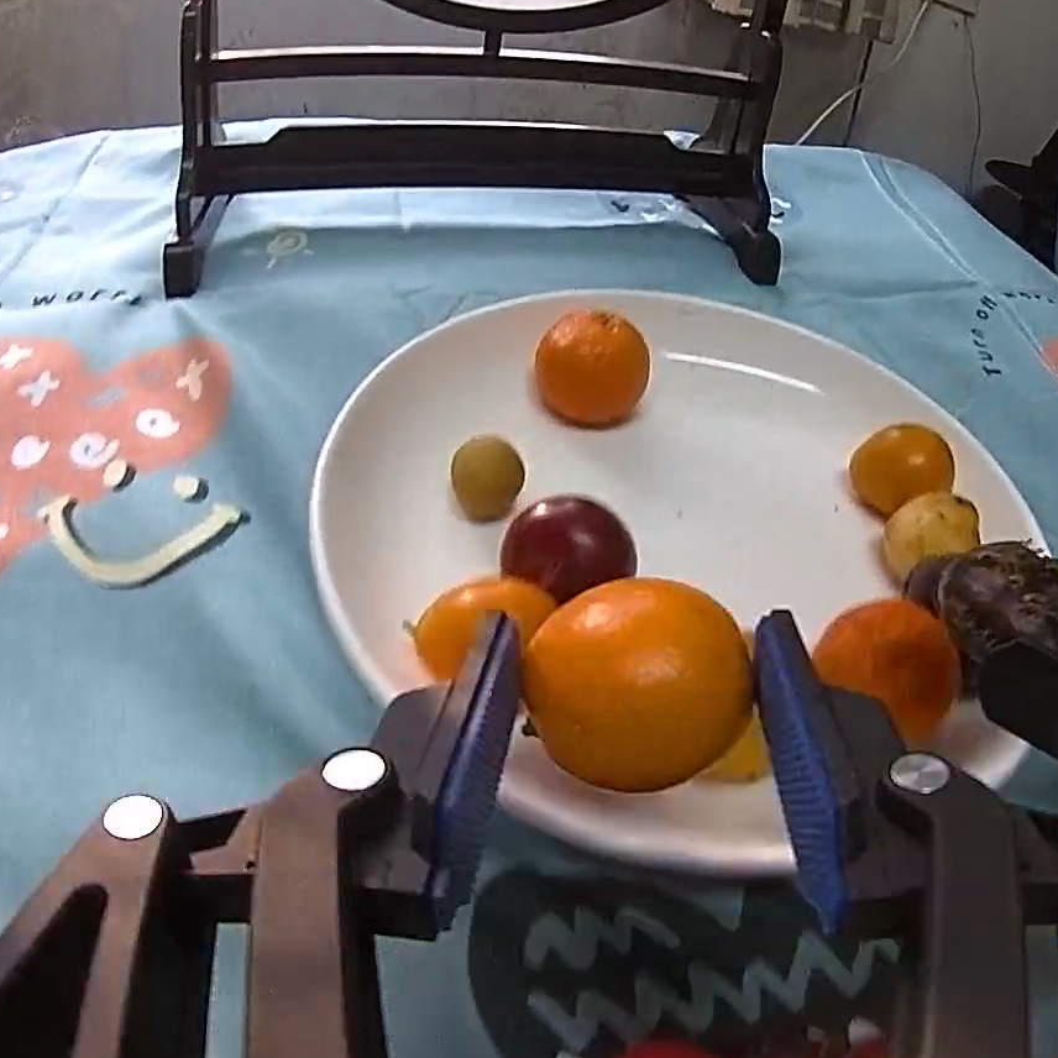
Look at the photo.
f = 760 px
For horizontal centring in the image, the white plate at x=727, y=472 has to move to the left.
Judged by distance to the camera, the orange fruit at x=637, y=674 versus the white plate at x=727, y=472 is closer.
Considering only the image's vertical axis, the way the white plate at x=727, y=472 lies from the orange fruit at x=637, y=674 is up.
